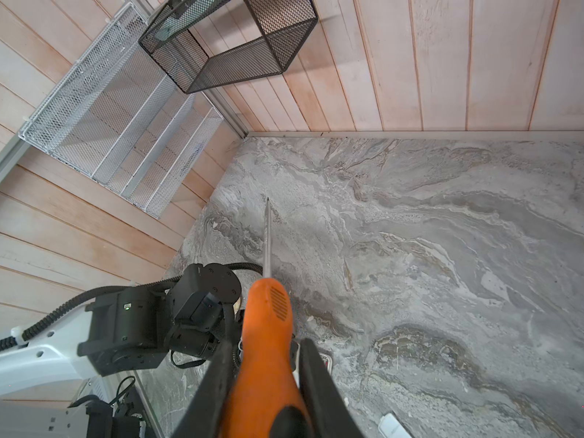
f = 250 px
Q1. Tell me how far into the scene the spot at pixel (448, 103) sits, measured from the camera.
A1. That's 45.8cm.

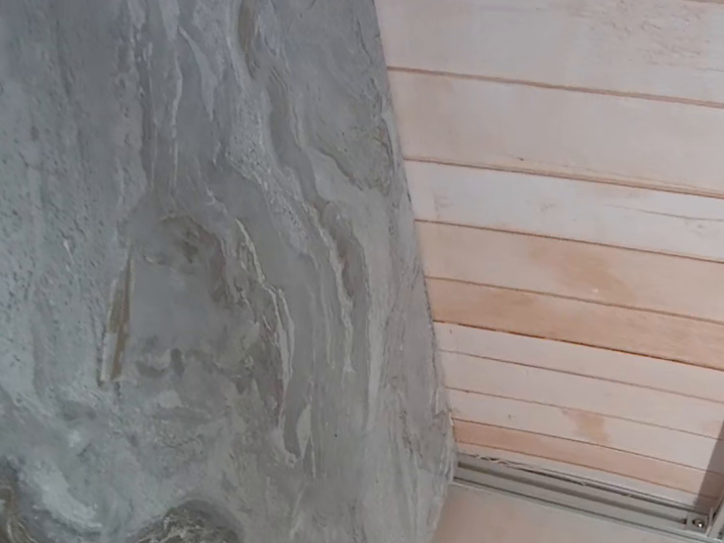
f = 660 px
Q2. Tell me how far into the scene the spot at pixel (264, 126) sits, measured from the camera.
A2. That's 39.9cm.

